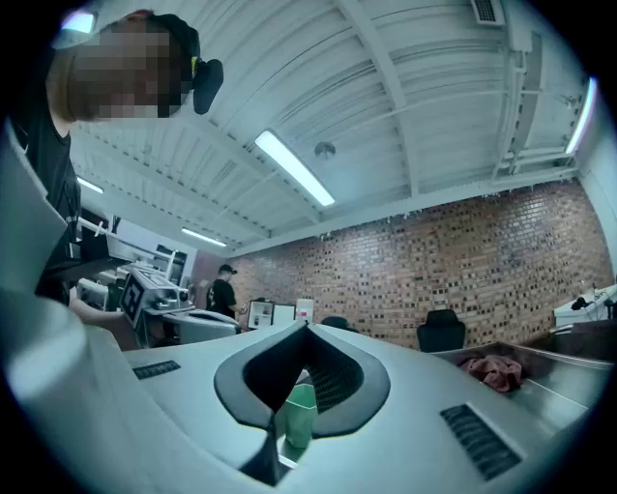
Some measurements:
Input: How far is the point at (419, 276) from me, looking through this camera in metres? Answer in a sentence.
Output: The camera is 2.55 metres from the point at (419, 276).
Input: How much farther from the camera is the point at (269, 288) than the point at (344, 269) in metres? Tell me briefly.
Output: About 1.30 metres further away.
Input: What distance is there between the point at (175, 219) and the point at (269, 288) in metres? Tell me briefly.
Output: Roughly 5.35 metres in a straight line.
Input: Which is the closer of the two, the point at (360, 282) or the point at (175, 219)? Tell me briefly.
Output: The point at (360, 282), by the look of it.
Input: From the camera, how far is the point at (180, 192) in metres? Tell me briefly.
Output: Around 3.31 metres.
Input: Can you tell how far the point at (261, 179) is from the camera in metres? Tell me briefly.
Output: Roughly 2.95 metres.
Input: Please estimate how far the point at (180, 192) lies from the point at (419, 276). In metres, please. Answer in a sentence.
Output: That's roughly 6.53 metres.
